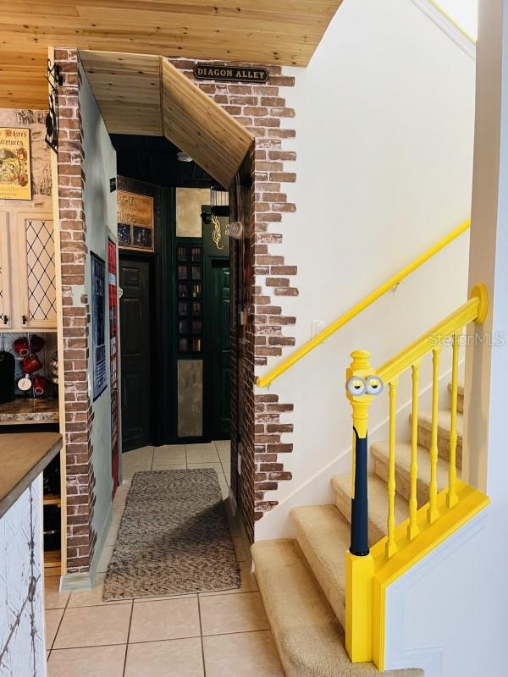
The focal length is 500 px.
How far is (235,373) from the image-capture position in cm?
379

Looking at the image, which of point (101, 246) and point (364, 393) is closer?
point (364, 393)

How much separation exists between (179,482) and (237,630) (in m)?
2.15

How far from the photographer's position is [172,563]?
2.99m

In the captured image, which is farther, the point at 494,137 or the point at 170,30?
the point at 170,30

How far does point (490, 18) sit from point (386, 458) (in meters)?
2.14

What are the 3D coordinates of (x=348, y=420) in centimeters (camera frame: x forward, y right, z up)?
(301, 57, -50)

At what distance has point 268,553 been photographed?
2811 millimetres

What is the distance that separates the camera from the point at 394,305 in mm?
3043

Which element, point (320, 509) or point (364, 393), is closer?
point (364, 393)

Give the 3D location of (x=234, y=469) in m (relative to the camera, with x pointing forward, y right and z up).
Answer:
(3.76, -0.14, -0.99)

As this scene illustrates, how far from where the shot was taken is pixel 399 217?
9.87 ft

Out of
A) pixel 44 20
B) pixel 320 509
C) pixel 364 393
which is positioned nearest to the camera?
pixel 364 393

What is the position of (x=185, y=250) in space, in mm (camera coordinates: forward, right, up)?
(5656, -777, 1009)

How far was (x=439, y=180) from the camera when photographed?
3047 millimetres

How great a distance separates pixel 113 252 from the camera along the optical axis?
12.8 ft

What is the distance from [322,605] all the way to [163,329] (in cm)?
384

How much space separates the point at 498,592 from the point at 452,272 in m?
1.83

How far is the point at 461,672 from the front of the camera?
78.5 inches

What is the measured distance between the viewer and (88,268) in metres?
2.84

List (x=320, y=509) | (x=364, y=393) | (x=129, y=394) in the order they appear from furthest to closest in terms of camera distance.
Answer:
(x=129, y=394)
(x=320, y=509)
(x=364, y=393)

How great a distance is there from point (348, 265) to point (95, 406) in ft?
5.76

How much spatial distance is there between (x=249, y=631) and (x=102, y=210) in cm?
266
